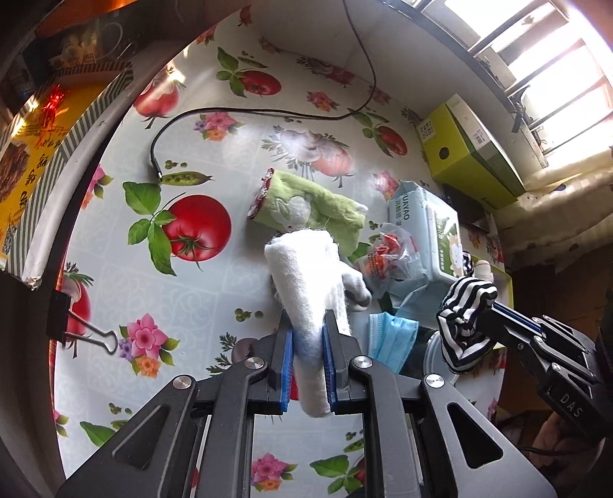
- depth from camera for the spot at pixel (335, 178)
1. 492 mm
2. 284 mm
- 2.
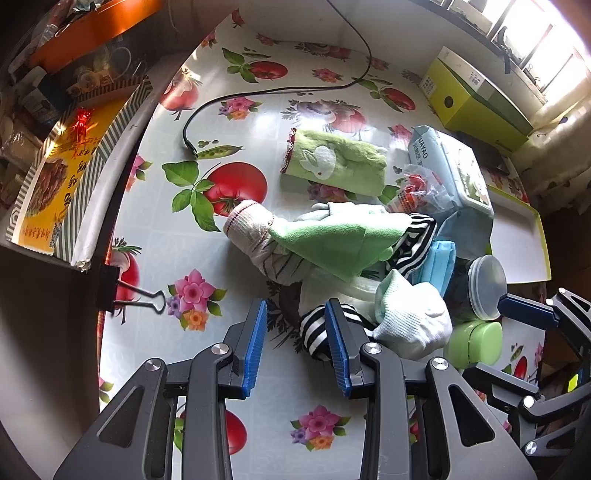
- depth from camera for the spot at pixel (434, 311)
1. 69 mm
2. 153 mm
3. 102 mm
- 2.
